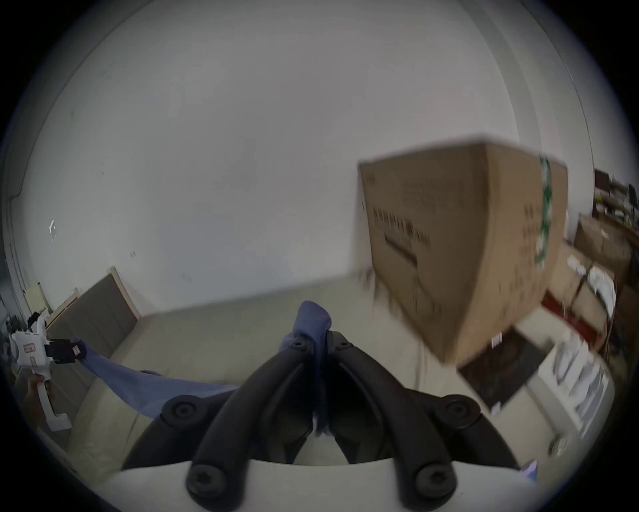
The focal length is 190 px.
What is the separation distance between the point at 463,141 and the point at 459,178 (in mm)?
61

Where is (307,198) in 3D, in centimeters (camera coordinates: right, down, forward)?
(-4.8, -23.5, 75.1)

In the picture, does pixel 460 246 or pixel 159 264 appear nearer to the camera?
pixel 460 246

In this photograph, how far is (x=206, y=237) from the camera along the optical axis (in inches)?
29.85

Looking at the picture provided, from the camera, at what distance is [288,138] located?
649 millimetres

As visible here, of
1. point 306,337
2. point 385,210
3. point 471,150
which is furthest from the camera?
point 385,210

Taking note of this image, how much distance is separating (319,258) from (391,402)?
80.7 centimetres

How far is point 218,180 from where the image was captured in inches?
26.58

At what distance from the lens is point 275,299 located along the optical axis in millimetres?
804

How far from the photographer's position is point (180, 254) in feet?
2.53

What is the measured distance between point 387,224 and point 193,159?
825mm

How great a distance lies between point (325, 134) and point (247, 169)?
0.34m

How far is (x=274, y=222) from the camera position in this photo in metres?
0.77

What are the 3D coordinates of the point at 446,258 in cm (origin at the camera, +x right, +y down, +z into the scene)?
(25.3, 0.5, 32.2)

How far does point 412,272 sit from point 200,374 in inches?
28.53

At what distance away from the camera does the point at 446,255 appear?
322 millimetres

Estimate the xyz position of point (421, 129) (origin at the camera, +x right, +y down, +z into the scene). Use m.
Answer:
(0.466, -0.580, 0.658)

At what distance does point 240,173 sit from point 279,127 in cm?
24.3

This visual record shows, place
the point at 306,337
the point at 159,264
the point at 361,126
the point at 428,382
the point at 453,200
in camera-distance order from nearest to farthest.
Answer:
the point at 306,337
the point at 453,200
the point at 428,382
the point at 361,126
the point at 159,264

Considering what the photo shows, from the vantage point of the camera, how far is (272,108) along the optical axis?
59.1 centimetres

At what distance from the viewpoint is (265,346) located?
0.55 m

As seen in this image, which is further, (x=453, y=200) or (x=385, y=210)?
(x=385, y=210)

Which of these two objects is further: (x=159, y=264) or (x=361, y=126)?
(x=159, y=264)
